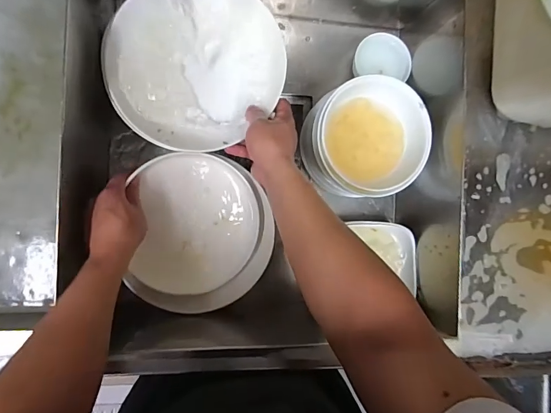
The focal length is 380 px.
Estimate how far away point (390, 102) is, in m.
0.590
